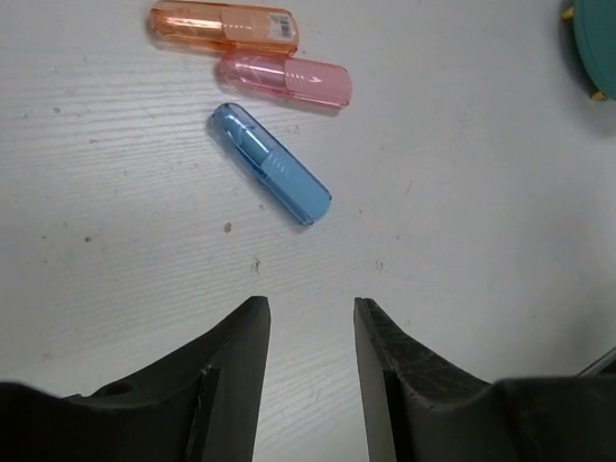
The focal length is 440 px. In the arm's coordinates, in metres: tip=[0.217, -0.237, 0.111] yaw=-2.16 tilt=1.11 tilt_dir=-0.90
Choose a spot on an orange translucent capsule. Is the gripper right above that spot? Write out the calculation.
Orange translucent capsule: at (203, 25)
Where the gripper would land: (215, 310)
Error right in the picture ≈ -0.017 m
Error up in the picture ≈ 0.153 m
Picture right, in the arm's axes = (cos(yaw), sin(yaw)) = (cos(-2.16), sin(-2.16)) = (-0.556, -0.831)
Picture up, in the arm's axes = (-sin(yaw), cos(yaw)) = (0.831, -0.556)
Move = error right × picture right + error up × picture up = -0.017 × (-0.556, -0.831) + 0.153 × (0.831, -0.556) = (0.137, -0.071) m
Target = tip + move = (0.217, -0.237) + (0.137, -0.071) = (0.354, -0.308) m
Distance to move = √(0.137² + (-0.071)²) = 0.154 m
Lined up (within 0.02 m)? 0.154 ≥ 0.02, so no
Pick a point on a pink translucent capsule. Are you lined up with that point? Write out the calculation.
Pink translucent capsule: at (308, 81)
Where the gripper would land: (215, 310)
Error right in the picture ≈ 0.047 m
Error up in the picture ≈ 0.138 m
Picture right, in the arm's axes = (cos(yaw), sin(yaw)) = (cos(-2.16), sin(-2.16)) = (-0.556, -0.831)
Picture up, in the arm's axes = (-sin(yaw), cos(yaw)) = (0.831, -0.556)
Move = error right × picture right + error up × picture up = 0.047 × (-0.556, -0.831) + 0.138 × (0.831, -0.556) = (0.089, -0.116) m
Target = tip + move = (0.217, -0.237) + (0.089, -0.116) = (0.306, -0.353) m
Distance to move = √(0.089² + (-0.116)²) = 0.146 m
Lined up (within 0.02 m)? 0.146 ≥ 0.02, so no
